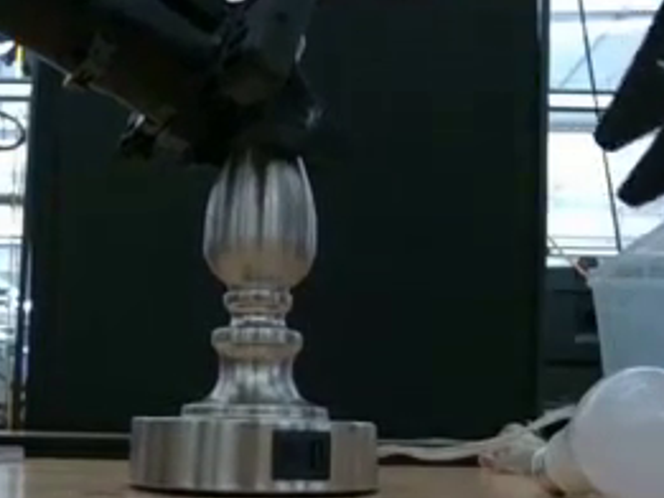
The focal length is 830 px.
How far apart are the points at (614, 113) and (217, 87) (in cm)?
16.4
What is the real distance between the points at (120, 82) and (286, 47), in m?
0.094
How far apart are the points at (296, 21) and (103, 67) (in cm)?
9.5
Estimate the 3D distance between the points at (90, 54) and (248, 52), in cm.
8.4
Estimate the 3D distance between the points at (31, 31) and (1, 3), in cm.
1.7
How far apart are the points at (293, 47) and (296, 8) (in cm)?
1.6
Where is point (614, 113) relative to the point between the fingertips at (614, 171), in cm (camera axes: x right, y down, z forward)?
-1.2, -1.7, -3.0
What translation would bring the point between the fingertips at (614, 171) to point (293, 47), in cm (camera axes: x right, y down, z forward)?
-13.7, -5.1, -0.7
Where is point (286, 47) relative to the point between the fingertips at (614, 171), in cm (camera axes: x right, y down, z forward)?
-14.1, -5.0, -0.8
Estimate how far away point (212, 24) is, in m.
0.406
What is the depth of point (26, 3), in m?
0.370
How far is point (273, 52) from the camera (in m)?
0.344
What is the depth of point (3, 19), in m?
0.376
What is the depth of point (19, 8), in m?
0.371
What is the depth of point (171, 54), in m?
0.394
